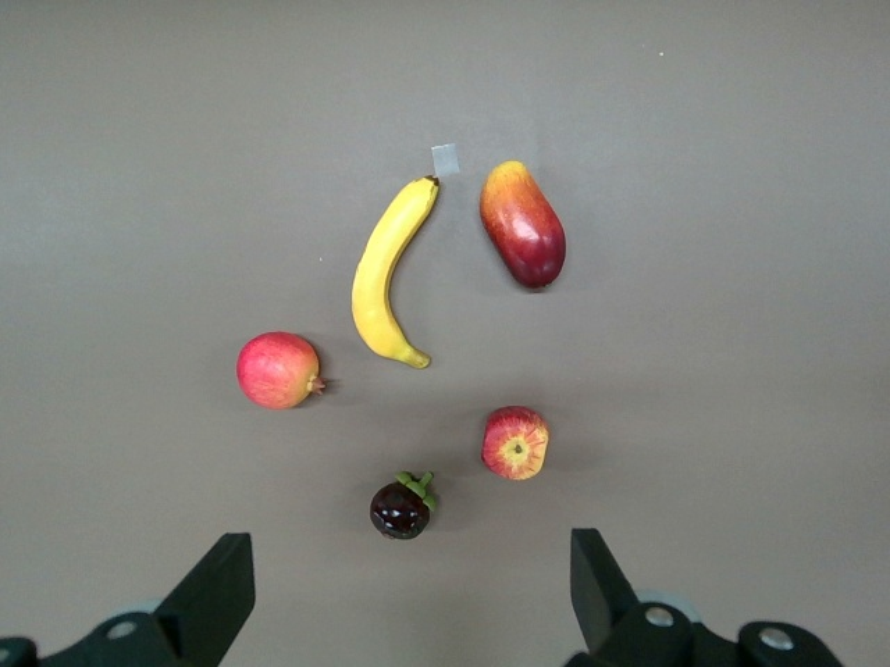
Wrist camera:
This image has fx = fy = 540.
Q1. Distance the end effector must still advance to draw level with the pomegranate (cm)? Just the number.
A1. 34.8

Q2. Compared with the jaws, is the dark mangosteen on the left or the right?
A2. left

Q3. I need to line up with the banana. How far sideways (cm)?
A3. left by 5.2

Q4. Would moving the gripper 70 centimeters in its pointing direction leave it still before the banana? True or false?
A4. false

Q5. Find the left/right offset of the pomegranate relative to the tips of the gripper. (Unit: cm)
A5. left by 15.2

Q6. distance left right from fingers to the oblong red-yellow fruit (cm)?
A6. right by 7.7

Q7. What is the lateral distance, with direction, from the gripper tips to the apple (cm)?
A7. right by 7.4

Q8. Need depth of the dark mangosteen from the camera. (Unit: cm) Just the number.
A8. 53.8

